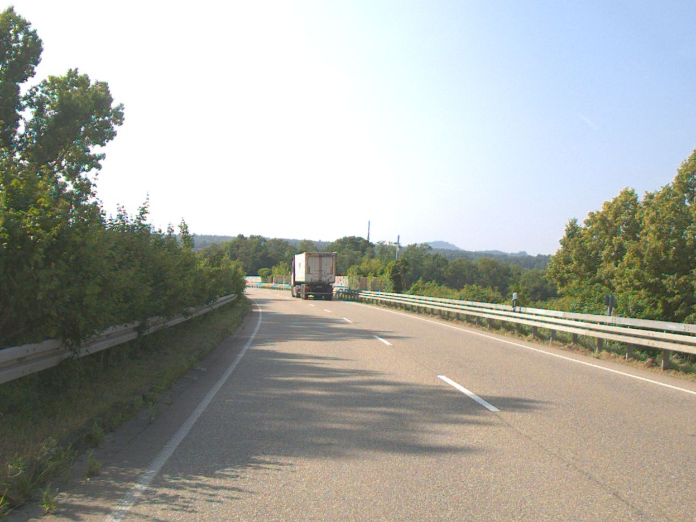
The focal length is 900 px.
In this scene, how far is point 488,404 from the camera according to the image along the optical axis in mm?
11677

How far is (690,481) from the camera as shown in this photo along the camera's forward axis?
7.23 meters

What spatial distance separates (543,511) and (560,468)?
55.3 inches

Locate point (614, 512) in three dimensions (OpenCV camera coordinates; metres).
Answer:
(1.83, 1.64, 6.15)

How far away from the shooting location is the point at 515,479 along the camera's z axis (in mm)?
7188

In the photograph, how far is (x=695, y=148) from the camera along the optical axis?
4551 cm

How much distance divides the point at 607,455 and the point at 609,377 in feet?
25.6

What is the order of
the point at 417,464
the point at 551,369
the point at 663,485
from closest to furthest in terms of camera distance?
the point at 663,485, the point at 417,464, the point at 551,369

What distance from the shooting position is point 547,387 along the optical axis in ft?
45.2

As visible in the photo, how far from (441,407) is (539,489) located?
455cm

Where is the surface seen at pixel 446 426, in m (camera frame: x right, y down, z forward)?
(1.07, 1.71, 9.74)

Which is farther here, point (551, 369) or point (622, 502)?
point (551, 369)

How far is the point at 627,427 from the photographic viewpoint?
995 centimetres

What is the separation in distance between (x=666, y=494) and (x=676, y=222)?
3761 centimetres

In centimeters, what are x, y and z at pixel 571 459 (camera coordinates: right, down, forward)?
(199, 168, 801)

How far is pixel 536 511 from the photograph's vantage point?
615 cm

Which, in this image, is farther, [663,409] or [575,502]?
[663,409]

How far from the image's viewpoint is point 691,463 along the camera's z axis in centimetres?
792

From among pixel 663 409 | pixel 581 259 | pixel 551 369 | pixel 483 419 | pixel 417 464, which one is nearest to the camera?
pixel 417 464

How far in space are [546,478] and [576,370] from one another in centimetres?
1010

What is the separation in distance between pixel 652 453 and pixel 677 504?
2.05 m

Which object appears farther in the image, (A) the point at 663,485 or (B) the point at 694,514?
(A) the point at 663,485

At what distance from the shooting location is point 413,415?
1063cm
